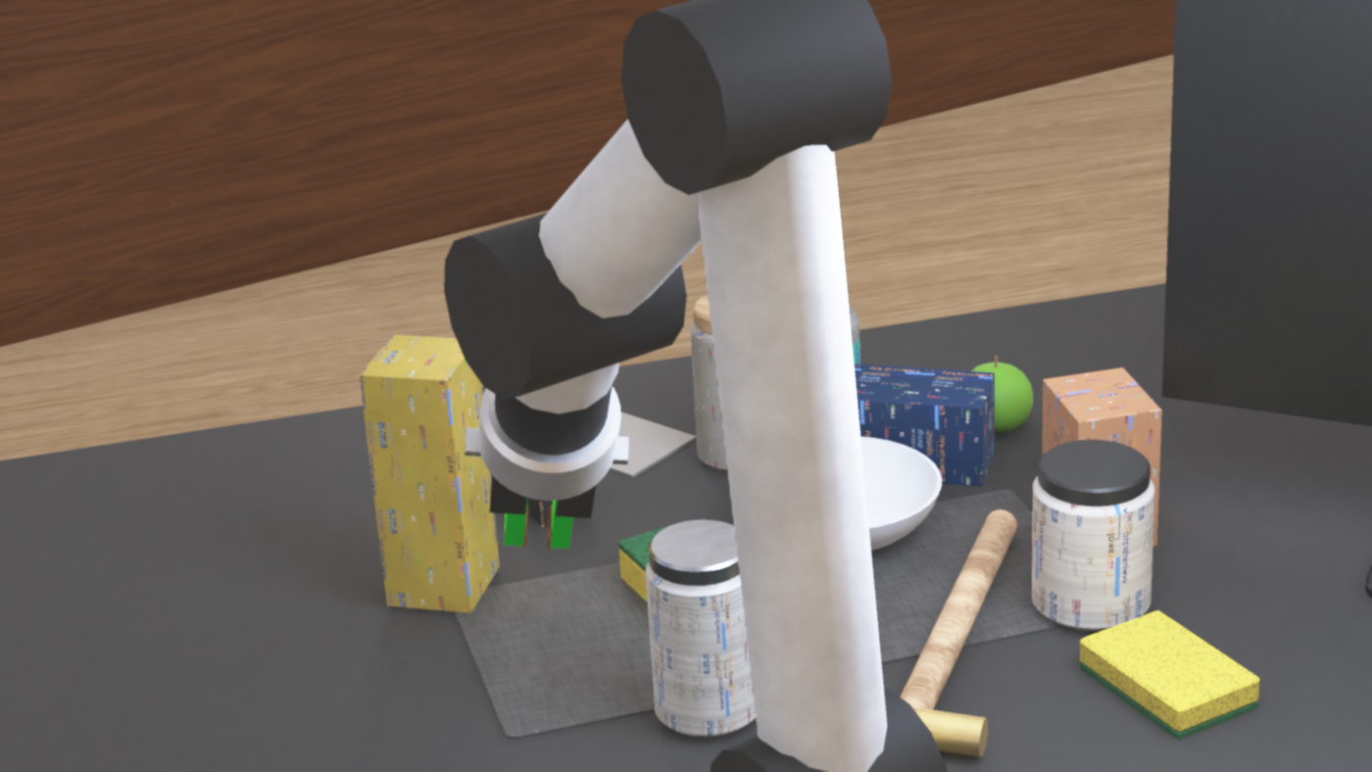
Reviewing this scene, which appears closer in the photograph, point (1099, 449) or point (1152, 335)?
point (1099, 449)

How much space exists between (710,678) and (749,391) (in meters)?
0.489

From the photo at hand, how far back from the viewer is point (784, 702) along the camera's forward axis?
1361mm

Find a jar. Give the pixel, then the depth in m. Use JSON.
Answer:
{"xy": [1093, 534], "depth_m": 1.828}

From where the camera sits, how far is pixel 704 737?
177.0cm

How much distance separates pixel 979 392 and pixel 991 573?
0.213 metres

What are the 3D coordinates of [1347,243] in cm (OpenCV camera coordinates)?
(49.1, -10.6, 186.0)

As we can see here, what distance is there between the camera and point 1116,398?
1951 mm

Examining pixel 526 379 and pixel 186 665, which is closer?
pixel 526 379

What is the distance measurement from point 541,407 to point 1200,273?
2.248 ft

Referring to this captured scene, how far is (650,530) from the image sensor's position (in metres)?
2.049

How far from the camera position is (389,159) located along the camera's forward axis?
189.26 inches

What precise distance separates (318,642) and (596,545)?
0.246 meters

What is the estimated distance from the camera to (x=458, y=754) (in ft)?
5.812

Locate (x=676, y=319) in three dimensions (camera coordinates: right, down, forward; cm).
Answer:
(-0.5, -3.7, 139.4)

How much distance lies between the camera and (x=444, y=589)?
6.350 feet

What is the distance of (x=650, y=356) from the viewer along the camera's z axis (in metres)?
4.382

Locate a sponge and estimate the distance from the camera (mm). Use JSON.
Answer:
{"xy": [1169, 674], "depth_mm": 1770}

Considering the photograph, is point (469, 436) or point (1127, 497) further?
point (1127, 497)
